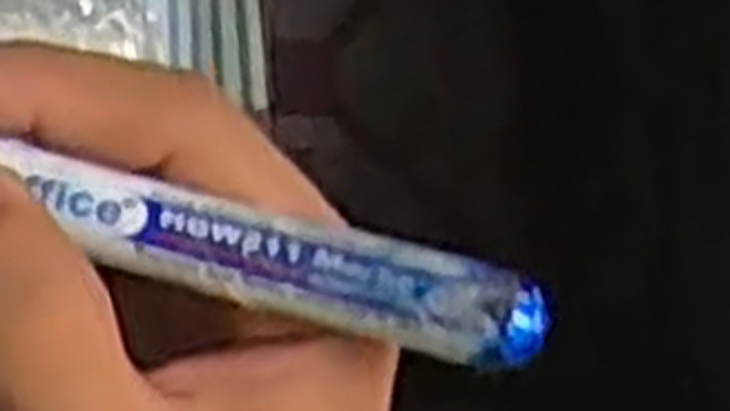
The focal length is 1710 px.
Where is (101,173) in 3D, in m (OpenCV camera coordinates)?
(-0.040, -0.005, 0.267)

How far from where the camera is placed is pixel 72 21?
361mm

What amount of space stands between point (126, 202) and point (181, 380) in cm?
3.2

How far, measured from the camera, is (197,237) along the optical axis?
0.264 m

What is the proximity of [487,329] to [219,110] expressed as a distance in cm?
5.7

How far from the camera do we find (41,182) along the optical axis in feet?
0.868

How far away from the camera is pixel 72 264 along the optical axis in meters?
0.256

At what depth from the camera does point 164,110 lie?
274mm

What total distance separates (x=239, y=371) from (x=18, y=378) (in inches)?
1.57

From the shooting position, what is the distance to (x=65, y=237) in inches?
10.19

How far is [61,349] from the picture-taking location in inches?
9.92

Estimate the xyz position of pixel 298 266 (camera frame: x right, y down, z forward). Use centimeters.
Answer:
(-1.0, 0.9, 26.3)

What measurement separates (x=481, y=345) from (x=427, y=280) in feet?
0.043

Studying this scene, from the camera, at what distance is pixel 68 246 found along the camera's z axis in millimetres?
257

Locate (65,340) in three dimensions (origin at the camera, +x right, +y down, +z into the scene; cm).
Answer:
(-4.3, 2.0, 25.2)

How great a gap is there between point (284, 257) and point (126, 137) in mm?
32

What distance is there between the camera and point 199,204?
0.267 meters

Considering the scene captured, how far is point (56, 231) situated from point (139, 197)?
1.5cm
